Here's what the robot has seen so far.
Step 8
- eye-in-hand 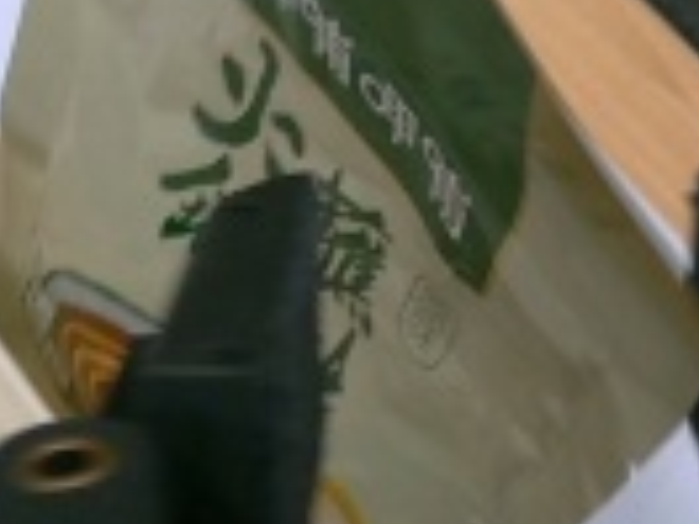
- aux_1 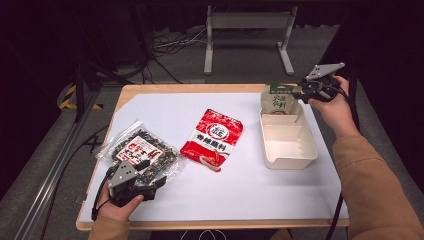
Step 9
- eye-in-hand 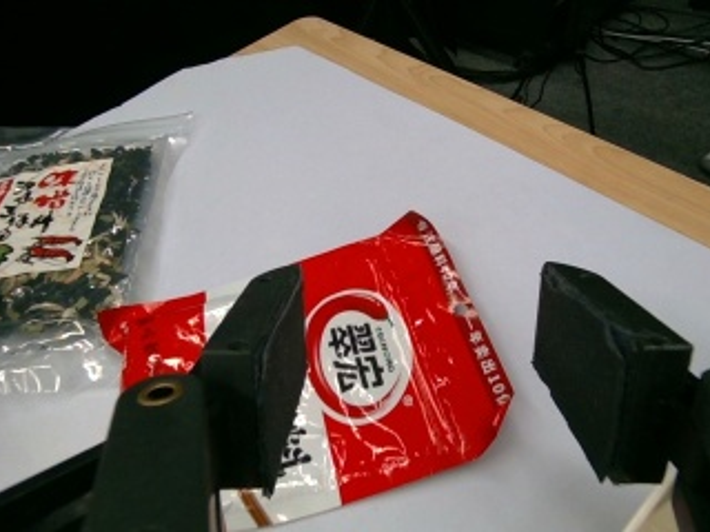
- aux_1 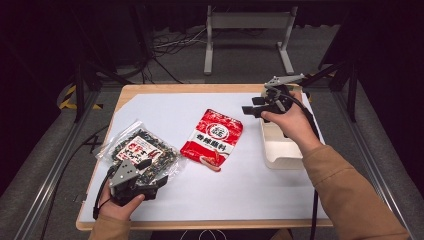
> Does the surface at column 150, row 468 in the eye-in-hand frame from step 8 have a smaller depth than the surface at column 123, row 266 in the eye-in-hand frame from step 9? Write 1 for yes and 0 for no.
1
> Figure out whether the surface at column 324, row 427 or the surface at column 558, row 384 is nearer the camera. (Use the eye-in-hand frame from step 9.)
the surface at column 558, row 384
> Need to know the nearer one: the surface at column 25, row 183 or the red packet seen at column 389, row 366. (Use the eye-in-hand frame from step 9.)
the red packet seen at column 389, row 366
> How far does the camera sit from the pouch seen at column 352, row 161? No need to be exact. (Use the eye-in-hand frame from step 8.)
roughly 139 mm
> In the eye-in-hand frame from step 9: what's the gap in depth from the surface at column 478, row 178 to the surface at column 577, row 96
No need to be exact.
roughly 1071 mm
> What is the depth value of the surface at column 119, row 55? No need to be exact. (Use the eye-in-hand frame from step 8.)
roughly 165 mm
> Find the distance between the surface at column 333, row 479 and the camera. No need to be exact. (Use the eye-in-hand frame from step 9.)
roughly 246 mm
